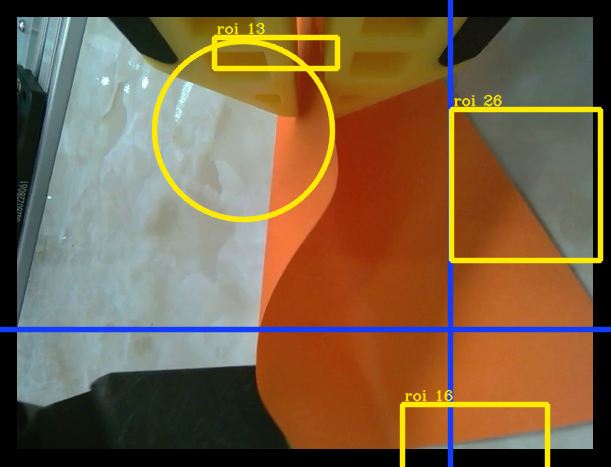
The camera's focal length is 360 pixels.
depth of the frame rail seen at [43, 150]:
28.2 centimeters
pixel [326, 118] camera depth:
8.4 centimeters
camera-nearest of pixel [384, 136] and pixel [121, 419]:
Pixel [121, 419]
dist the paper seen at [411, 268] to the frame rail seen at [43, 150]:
31.4 centimeters
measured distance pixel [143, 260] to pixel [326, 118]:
14.4 centimeters
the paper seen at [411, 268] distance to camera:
9.5 centimeters
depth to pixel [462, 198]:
8.8 centimeters
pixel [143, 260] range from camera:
18.6 centimeters
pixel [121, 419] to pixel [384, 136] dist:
8.8 centimeters
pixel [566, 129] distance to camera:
7.5 centimeters
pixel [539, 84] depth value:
7.8 centimeters
